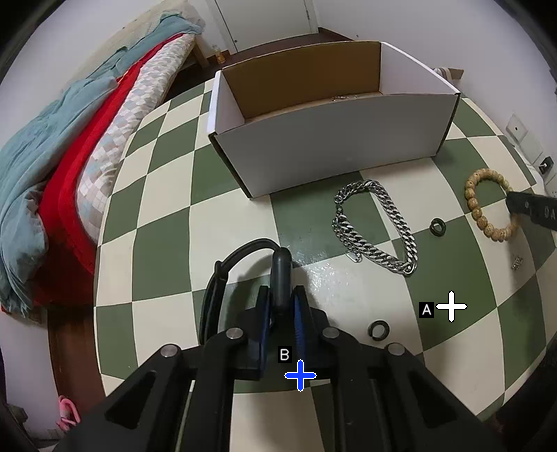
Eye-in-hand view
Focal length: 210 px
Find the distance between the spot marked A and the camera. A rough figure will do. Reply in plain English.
11 cm.

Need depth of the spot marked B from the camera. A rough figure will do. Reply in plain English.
The camera is 11 cm from the spot marked B.

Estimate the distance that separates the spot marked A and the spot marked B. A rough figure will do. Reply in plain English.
Close to 11 cm.

